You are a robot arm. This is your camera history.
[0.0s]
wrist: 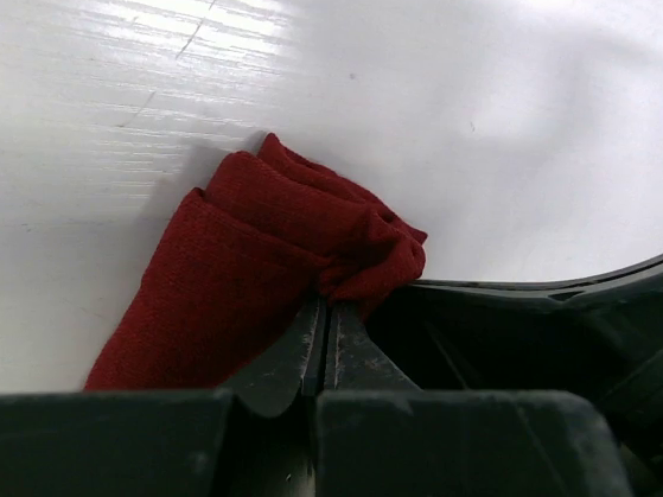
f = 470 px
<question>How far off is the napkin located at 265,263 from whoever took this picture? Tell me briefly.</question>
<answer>Roughly 5.1 inches.</answer>
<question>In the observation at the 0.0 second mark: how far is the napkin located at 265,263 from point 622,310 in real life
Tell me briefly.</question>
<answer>My estimate is 3.5 inches.</answer>
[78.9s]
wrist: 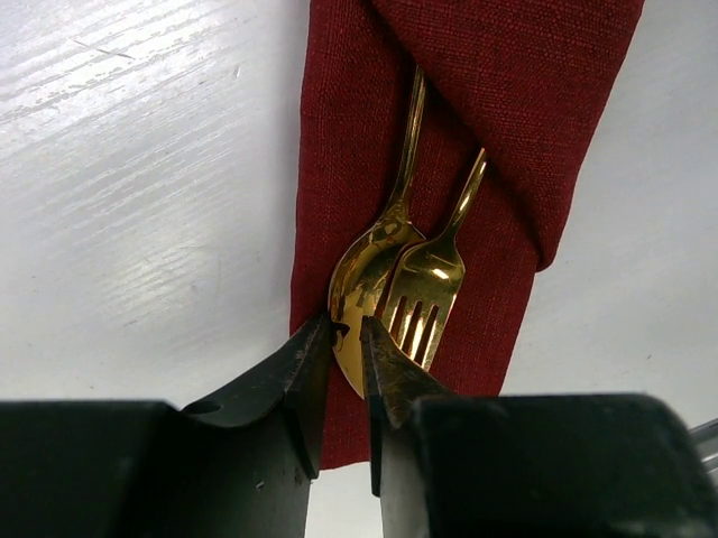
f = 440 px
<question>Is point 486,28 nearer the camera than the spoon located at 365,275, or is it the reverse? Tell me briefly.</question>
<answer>Point 486,28 is closest.</answer>
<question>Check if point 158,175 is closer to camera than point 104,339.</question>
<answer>Yes.</answer>
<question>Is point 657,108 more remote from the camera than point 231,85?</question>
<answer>Yes.</answer>
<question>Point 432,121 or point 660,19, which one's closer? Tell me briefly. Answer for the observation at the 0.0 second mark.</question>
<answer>Point 432,121 is closest.</answer>
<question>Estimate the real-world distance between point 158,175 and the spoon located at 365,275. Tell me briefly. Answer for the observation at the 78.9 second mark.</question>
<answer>Close to 2.8 inches.</answer>
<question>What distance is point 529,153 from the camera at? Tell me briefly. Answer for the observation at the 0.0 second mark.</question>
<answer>About 8.2 inches from the camera.</answer>
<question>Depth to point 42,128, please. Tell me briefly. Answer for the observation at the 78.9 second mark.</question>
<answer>I'd estimate 4.8 inches.</answer>
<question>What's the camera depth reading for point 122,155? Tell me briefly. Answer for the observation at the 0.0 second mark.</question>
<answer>I'd say 4.6 inches.</answer>
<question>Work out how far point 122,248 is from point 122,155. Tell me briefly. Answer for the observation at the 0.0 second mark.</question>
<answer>My estimate is 1.0 inches.</answer>
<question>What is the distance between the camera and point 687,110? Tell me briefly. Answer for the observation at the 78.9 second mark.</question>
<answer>The depth is 6.2 inches.</answer>
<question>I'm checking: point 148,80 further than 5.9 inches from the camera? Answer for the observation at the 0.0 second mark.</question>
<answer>No.</answer>
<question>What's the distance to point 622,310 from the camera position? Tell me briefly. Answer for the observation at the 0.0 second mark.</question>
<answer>That's 3.9 inches.</answer>
